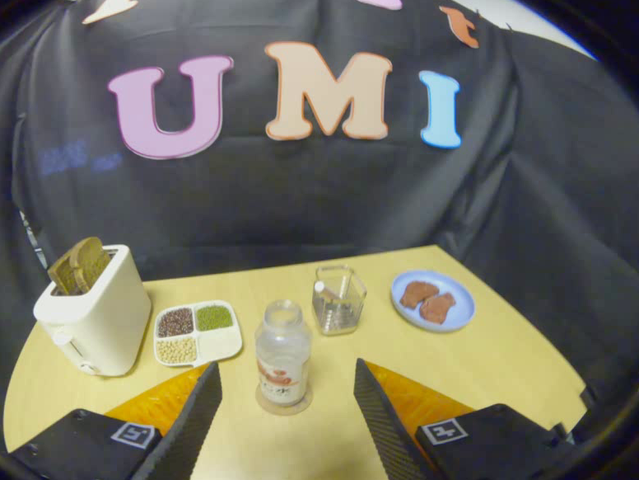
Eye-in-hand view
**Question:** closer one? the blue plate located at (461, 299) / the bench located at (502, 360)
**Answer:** The bench

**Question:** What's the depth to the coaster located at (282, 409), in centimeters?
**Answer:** 29.8cm

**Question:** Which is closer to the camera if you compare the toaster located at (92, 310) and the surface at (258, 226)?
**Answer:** The toaster located at (92, 310)

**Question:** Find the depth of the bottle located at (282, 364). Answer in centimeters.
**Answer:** 24.6cm

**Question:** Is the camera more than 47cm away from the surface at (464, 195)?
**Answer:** Yep

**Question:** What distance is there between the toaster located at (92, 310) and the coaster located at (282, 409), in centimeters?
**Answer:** 30.2cm

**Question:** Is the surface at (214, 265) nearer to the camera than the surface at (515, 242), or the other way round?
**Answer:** The surface at (214, 265)

